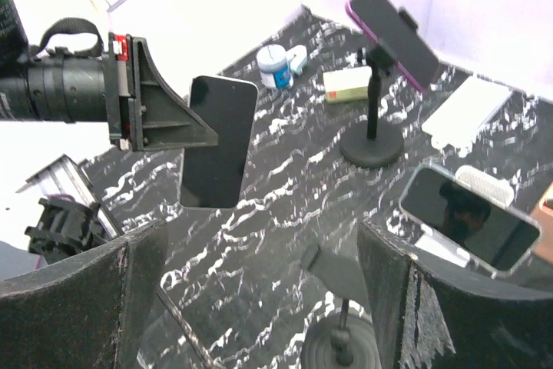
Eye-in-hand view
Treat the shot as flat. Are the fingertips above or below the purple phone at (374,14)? In the shot, the fingertips are below the purple phone at (374,14).
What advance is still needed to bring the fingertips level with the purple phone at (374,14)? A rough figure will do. Something like 33 centimeters.
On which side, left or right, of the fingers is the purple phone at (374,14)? I'd say right.
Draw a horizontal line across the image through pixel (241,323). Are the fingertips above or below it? In the image, the fingertips are above pixel (241,323).
